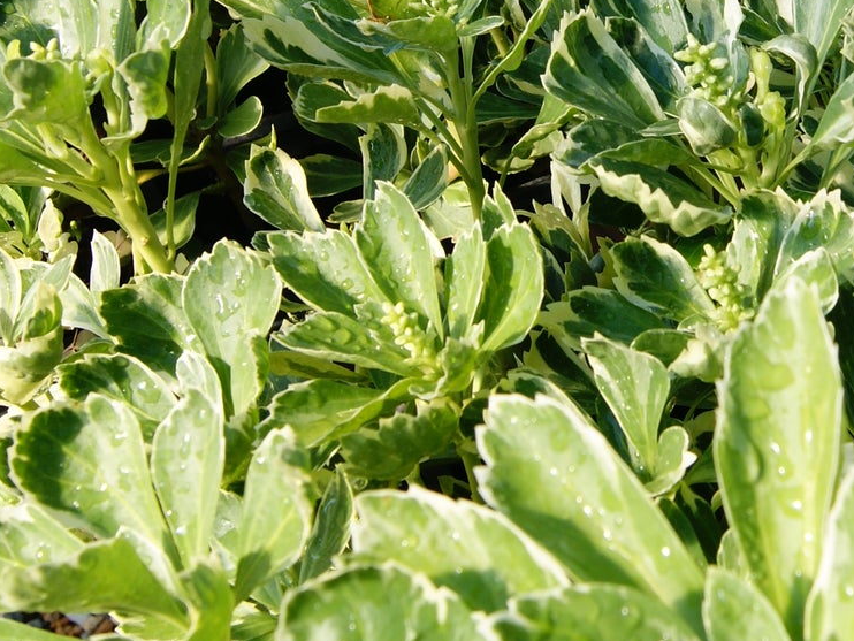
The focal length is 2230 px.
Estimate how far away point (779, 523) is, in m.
0.687
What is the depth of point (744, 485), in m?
0.687
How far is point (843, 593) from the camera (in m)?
0.665
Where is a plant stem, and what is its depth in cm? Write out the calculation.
Pixel: (469, 129)
Edge pixels: (464, 36), (475, 218)
Span in the image = sqrt((475 - 464)^2 + (218 - 36)^2) = 182 px
True span: about 7.1 cm
Distance from the camera = focal length * true span / span in the image = 2230 * 7.1 / 182 = 87.0 cm
